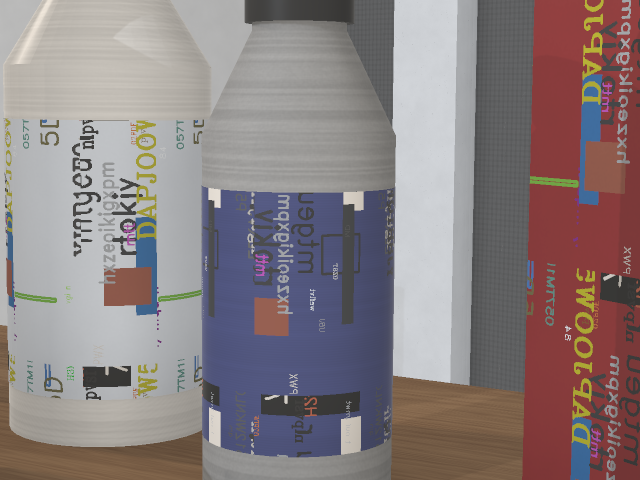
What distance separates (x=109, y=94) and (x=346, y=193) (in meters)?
0.10

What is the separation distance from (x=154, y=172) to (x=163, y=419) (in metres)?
0.08

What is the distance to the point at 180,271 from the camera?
411mm

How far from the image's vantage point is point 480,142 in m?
3.08

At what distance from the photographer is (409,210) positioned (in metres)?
3.07

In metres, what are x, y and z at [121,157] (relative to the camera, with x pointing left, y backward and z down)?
(0.060, -0.397, -0.025)

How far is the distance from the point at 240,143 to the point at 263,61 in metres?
0.02

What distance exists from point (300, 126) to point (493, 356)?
2.82m

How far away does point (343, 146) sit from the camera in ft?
1.10

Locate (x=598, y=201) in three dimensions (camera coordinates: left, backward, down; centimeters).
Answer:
(-7.0, -32.6, -1.0)

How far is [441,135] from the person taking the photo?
9.876ft

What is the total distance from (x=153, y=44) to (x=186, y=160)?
37mm

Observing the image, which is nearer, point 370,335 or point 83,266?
point 370,335

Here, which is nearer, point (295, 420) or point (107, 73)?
point (295, 420)

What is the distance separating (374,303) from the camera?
1.138ft

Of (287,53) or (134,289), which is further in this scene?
(134,289)

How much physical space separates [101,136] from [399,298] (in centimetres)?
272.7

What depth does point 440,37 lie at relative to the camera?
2.99 metres

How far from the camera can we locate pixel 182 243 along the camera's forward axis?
16.18 inches

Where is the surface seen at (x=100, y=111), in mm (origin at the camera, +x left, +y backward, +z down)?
(66, -394, -39)

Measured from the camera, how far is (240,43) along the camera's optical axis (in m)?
3.31
